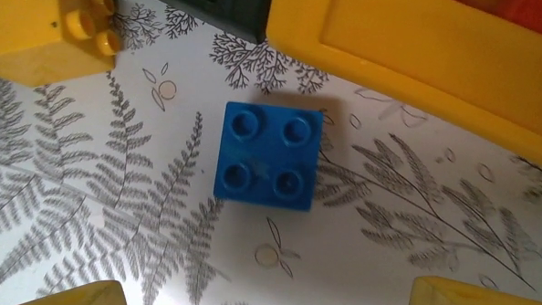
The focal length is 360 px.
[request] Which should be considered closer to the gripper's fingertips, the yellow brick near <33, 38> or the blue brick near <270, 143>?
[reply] blue brick
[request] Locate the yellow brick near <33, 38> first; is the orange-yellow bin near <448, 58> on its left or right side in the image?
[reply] right
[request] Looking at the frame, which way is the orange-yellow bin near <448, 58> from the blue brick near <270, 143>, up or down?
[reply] up
